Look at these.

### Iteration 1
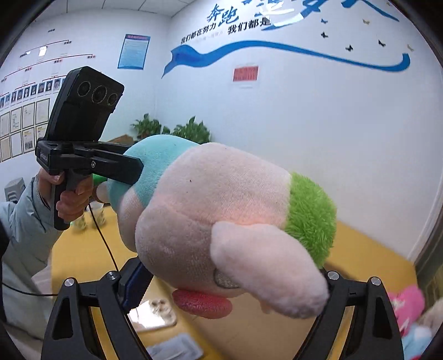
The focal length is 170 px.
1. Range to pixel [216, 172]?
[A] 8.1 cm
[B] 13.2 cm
A

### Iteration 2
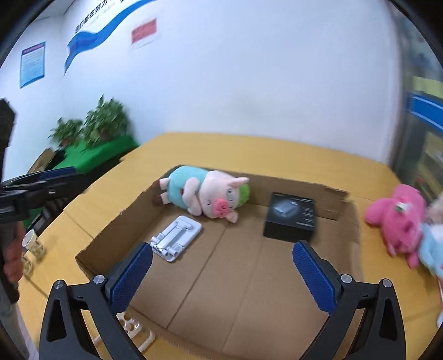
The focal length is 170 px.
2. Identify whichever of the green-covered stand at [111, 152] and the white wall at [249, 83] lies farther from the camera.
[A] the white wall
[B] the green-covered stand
B
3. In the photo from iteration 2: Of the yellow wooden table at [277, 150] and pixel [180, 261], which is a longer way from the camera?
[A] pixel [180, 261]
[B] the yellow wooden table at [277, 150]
B
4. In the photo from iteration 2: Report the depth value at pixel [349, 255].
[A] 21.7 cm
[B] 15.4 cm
A
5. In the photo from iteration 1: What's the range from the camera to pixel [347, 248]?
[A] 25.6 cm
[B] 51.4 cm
B
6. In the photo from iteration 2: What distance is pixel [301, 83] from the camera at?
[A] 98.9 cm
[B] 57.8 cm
B
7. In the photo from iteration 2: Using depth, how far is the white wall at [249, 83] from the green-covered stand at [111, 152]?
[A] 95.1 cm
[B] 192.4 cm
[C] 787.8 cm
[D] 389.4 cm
A
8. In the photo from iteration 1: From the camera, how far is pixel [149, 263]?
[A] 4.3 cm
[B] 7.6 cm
B
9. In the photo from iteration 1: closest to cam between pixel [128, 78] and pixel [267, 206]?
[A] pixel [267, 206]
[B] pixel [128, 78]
A
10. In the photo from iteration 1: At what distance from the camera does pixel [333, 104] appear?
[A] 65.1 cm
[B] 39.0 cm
A
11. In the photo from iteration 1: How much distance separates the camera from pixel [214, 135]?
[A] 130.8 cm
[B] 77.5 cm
A
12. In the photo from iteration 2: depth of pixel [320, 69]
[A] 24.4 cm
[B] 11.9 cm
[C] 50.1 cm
C
